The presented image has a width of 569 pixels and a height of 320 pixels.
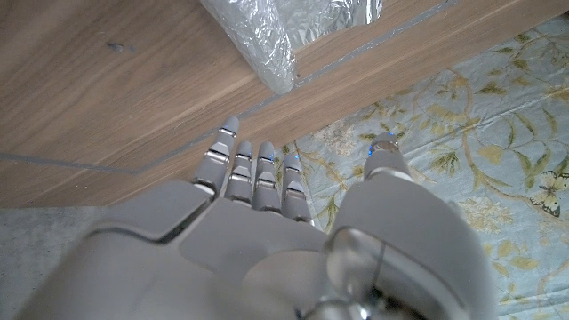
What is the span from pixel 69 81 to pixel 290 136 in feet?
1.46

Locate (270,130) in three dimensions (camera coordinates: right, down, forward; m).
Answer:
(-0.044, -0.088, 0.512)

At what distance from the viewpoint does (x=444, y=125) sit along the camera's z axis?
490mm

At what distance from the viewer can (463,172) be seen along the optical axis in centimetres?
45.2

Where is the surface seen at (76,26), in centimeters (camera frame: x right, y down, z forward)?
(-19.6, -12.0, 18.4)

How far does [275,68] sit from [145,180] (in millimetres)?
477

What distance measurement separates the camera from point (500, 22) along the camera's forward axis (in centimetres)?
42.1

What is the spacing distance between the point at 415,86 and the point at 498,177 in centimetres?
27.4

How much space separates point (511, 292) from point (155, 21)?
714 millimetres

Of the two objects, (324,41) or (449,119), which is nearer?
(324,41)

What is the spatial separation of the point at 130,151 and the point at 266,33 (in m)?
0.36

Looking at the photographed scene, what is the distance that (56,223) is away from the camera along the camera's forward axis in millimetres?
492

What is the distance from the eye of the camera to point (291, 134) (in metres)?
0.58

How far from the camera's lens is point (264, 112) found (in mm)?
428

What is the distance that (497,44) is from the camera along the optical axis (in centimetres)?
49.9

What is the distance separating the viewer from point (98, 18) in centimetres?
18.4

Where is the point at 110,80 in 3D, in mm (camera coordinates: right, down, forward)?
(-216, -98, 243)

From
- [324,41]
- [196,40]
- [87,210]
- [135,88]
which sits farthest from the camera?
[87,210]

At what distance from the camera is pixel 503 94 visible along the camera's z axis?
0.46 m

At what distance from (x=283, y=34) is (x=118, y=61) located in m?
0.19

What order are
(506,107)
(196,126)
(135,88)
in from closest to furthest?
1. (135,88)
2. (196,126)
3. (506,107)

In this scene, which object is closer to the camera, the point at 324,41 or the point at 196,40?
the point at 196,40

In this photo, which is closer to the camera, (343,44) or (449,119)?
(343,44)
